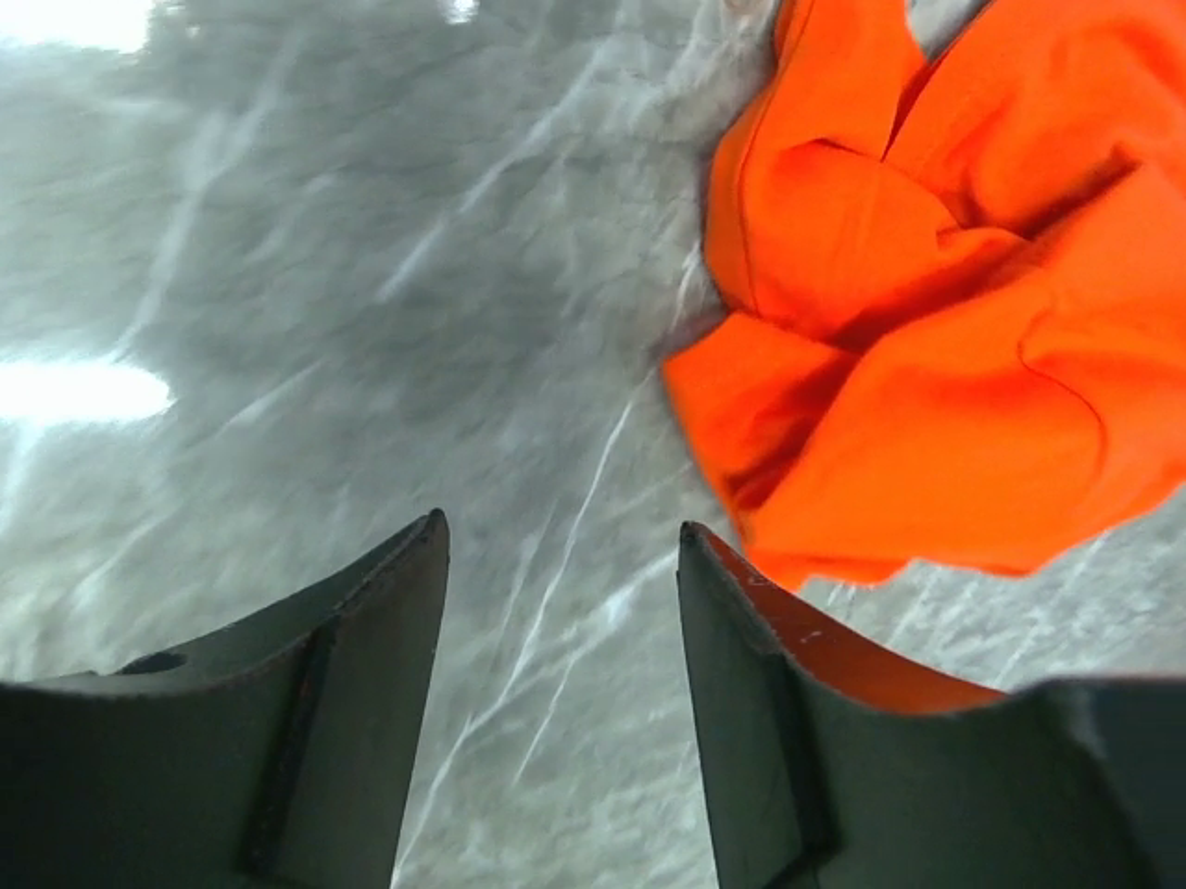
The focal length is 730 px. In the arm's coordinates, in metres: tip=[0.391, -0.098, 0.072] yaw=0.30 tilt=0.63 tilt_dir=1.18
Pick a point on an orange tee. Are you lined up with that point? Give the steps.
Orange tee: pixel (940, 378)
Spot straight below the gripper: (478, 432)
Gap right in the picture ≈ 0.120 m
Gap up in the picture ≈ 0.014 m
Picture right, in the arm's axes = (cos(yaw), sin(yaw)) = (cos(0.30), sin(0.30)) = (0.955, 0.296)
Picture up, in the arm's axes = (-sin(yaw), cos(yaw)) = (-0.296, 0.955)
Move = gap right * picture right + gap up * picture up = 0.120 * (0.955, 0.296) + 0.014 * (-0.296, 0.955) = (0.110, 0.049) m
Goal = tip + move = (0.391, -0.098) + (0.110, 0.049) = (0.501, -0.049) m
Length of the move = sqrt(0.110^2 + 0.049^2) = 0.120 m
Lined up (within 0.02 m)? 0.120 >= 0.02, so no
